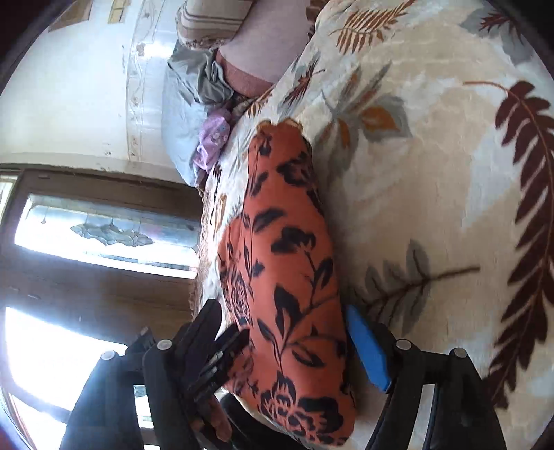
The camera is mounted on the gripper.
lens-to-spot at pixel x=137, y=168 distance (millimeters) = 1082
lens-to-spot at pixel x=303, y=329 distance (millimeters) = 123
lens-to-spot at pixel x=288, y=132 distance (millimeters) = 183
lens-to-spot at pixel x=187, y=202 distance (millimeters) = 1233
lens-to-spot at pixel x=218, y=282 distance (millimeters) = 502
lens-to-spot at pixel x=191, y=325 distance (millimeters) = 87
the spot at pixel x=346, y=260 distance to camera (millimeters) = 173
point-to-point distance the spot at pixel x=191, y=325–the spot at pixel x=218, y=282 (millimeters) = 434
